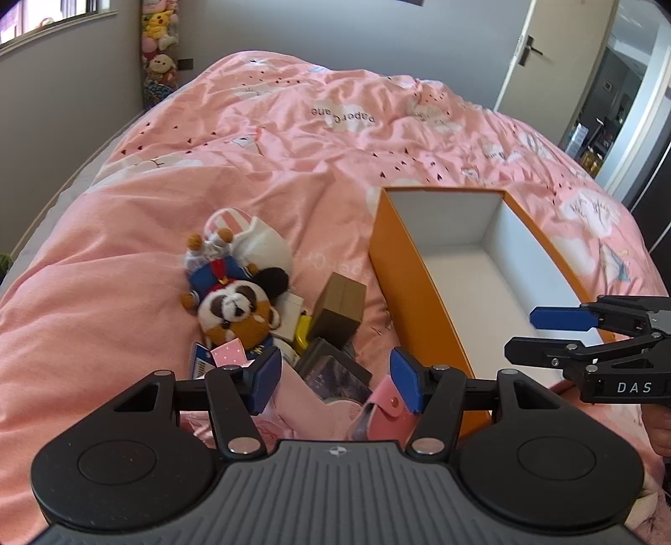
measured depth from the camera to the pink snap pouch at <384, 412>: 26 centimeters
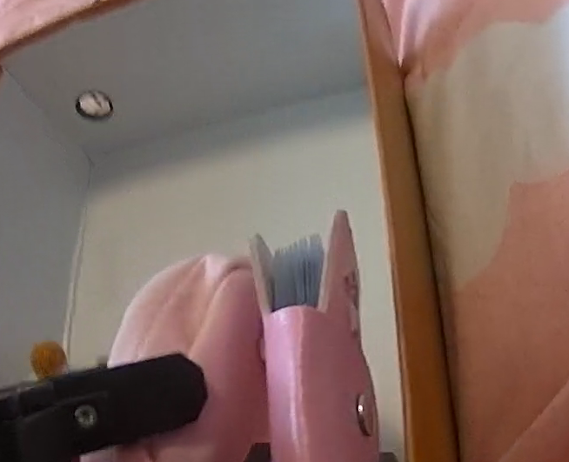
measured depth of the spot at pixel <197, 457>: 16 centimeters
